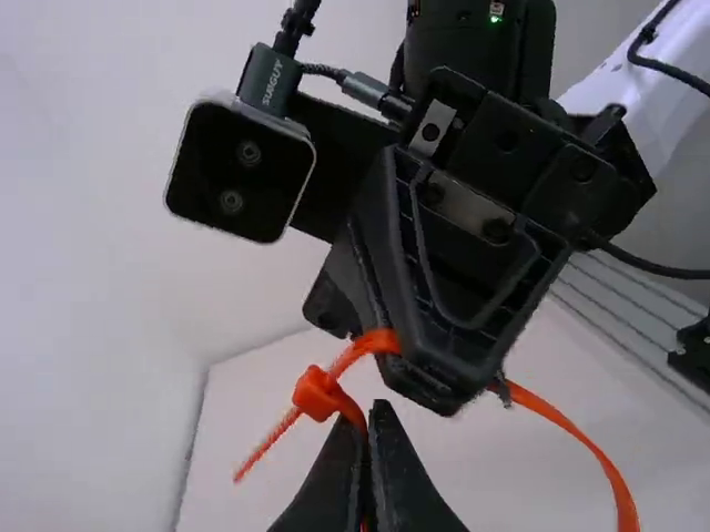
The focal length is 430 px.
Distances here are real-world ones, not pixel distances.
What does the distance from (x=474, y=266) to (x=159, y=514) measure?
2.174ft

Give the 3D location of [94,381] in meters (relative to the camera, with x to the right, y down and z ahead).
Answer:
(-0.366, 0.152, 0.583)

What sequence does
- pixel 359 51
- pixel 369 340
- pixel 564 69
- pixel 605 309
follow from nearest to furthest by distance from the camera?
1. pixel 369 340
2. pixel 605 309
3. pixel 359 51
4. pixel 564 69

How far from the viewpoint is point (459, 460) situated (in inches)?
21.47

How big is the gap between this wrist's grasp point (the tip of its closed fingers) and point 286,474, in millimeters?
590

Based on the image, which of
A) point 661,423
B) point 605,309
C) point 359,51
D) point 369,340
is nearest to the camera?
point 369,340

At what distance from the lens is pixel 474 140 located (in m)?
0.14

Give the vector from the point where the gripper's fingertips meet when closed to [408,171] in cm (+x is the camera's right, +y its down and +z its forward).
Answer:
(1.2, -6.3, 3.2)

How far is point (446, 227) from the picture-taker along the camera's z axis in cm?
12.7

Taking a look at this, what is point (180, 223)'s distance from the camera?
32.51 inches

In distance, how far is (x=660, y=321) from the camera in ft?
1.96

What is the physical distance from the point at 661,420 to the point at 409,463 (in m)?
0.58

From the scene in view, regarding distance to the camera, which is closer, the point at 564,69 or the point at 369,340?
the point at 369,340

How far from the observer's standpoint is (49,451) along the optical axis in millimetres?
467

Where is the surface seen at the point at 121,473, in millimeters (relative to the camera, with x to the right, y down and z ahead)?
(-317, 266, 560)

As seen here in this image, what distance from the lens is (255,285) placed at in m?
0.90

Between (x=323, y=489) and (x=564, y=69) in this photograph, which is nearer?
(x=323, y=489)

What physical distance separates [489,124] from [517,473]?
0.49 metres

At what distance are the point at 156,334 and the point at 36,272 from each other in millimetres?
274

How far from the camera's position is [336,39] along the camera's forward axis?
0.76m

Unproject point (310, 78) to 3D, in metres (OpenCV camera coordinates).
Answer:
(-0.097, -0.343, 0.769)

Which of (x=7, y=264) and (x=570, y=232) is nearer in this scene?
(x=570, y=232)

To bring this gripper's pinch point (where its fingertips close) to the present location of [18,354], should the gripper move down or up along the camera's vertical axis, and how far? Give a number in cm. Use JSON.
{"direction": "down", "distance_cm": 5.9}

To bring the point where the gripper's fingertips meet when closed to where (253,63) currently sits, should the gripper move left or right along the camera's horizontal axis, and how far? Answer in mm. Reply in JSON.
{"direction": "left", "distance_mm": 36}

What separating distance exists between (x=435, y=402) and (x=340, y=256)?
0.07 meters

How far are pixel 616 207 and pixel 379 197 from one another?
17.0 centimetres

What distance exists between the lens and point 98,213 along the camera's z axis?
76.7 cm
